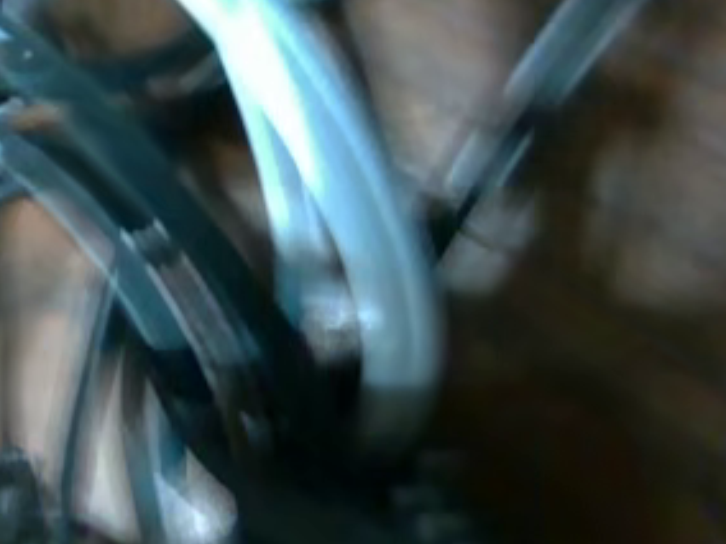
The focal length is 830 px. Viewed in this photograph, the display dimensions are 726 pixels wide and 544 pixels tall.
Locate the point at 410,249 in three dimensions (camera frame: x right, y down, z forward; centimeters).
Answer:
(0.5, -0.3, 9.3)

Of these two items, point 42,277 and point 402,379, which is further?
point 42,277

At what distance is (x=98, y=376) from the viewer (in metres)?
0.117

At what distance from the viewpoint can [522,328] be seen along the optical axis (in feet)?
0.312

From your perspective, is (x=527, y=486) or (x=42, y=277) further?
(x=42, y=277)

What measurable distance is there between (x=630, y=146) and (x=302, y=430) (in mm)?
45

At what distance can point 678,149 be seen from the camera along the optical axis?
8.8 centimetres

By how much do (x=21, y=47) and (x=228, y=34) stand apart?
0.118 ft

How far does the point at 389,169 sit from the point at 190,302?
0.028 m

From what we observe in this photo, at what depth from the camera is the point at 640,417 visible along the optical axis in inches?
3.60

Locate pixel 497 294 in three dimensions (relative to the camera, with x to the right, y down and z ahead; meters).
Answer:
(0.014, 0.002, 0.096)

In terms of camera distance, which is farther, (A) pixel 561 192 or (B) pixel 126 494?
(B) pixel 126 494

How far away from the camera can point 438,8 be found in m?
0.096

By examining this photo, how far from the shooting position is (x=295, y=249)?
0.094 m

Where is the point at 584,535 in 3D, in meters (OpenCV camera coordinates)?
(0.022, 0.028, 0.095)

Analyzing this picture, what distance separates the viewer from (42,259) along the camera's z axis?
0.399 feet

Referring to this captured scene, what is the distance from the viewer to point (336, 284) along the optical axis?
0.304 feet

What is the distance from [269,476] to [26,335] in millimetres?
54

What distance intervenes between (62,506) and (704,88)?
0.101 m

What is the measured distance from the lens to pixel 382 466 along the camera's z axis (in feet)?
0.313
